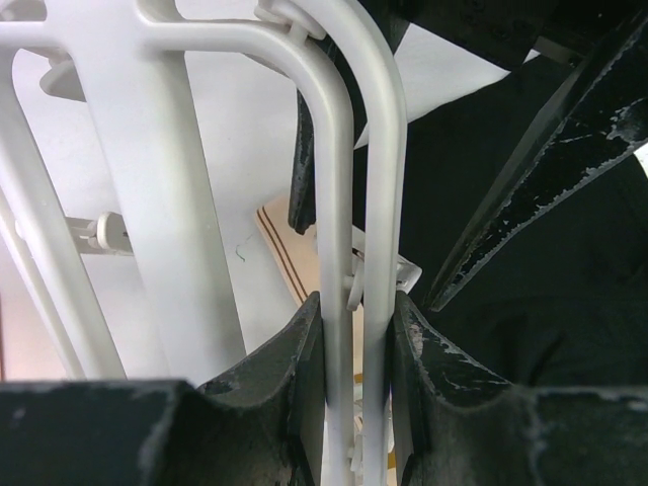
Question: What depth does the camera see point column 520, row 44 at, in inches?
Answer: 4.5

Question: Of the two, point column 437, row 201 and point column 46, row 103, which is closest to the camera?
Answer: point column 437, row 201

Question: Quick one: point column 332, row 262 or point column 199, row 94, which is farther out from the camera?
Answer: point column 199, row 94

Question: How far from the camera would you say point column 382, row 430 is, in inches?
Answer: 4.8

